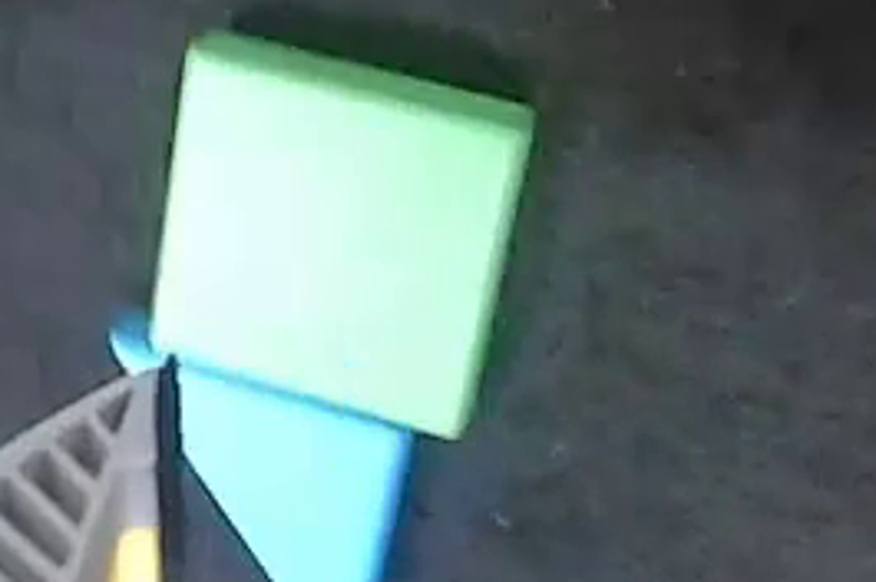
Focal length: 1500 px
For a two-finger grasp, how wide is the green square?
~1.4 inches.

camera to the green square distance pls
~6.1 inches.

